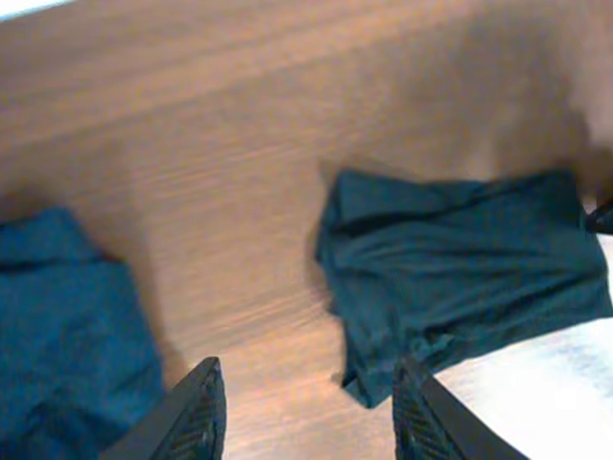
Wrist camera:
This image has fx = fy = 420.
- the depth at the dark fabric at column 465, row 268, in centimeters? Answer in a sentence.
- It's roughly 43.1 cm from the lens.
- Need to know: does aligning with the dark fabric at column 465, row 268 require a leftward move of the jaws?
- no
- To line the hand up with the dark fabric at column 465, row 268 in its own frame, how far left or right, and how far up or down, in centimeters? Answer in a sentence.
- Move the gripper 16.0 cm to the right and 15.3 cm down.
